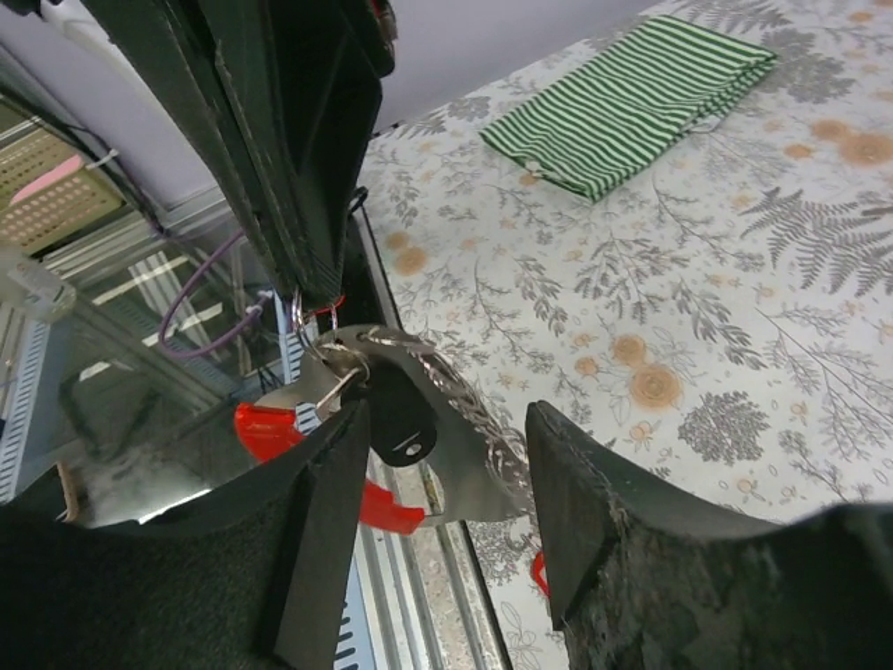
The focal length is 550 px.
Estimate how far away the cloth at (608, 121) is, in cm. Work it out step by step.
Physical size ≈ 27.4 cm
Edge pixels: (532, 172), (732, 39)
Size in pixels = sqrt((732 - 532)^2 + (172 - 39)^2) = 240 px
Distance = focal length * physical size / size in pixels = 550 * 27.4 / 240 = 62.8 cm
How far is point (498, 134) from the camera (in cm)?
66.3
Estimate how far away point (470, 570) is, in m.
0.408
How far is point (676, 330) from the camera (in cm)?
46.2
